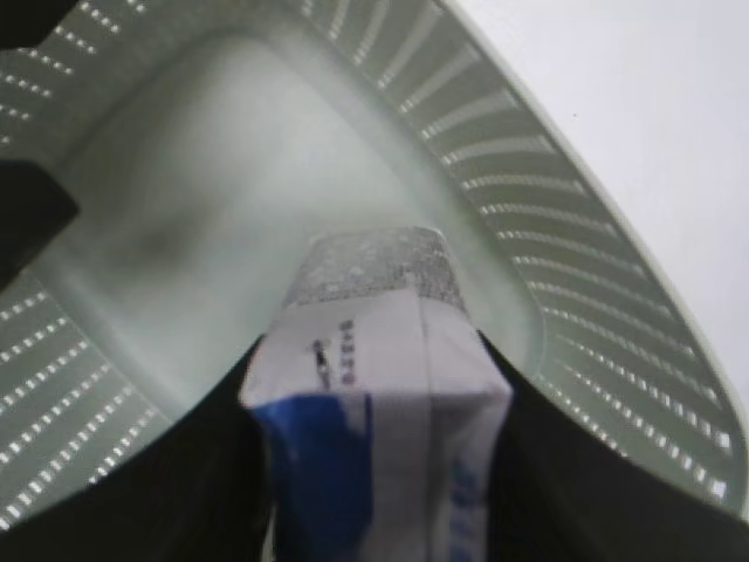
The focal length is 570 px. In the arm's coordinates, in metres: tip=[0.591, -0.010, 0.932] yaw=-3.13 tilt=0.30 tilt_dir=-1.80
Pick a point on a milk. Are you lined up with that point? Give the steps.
Milk: pixel (375, 397)
Spot straight below the gripper: (371, 380)
Offset right in the picture: about -0.003 m
Offset up in the picture: about 0.010 m (measured parallel to the ground, though from here the point appears below the landing spot)
Picture right, in the arm's axes = (cos(yaw), sin(yaw)) = (cos(-3.13), sin(-3.13)) = (-1.000, -0.012)
Picture up, in the arm's axes = (-sin(yaw), cos(yaw)) = (0.012, -1.000)
Move = offset right * picture right + offset up * picture up = -0.003 * (-1.000, -0.012) + 0.010 * (0.012, -1.000) = (0.003, -0.010) m
New position = tip + move = (0.591, -0.010) + (0.003, -0.010) = (0.594, -0.020) m
Distance to move = sqrt(0.003^2 + (-0.010)^2) = 0.010 m
Lined up (within 0.02 m)? 0.010 < 0.02, so yes
